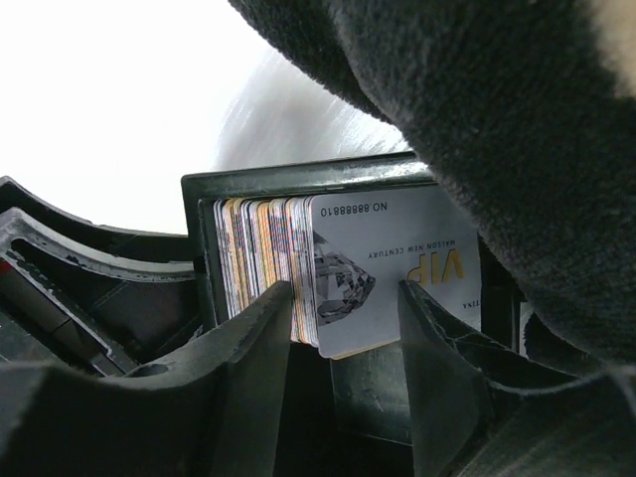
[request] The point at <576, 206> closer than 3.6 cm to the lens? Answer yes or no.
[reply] No.
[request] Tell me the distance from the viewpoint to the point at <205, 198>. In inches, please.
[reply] 6.4
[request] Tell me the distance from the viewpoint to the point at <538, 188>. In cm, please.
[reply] 5.9
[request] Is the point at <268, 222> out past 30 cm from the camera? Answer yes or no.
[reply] No.
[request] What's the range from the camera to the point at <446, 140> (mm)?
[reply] 61
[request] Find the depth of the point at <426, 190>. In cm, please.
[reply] 14.0
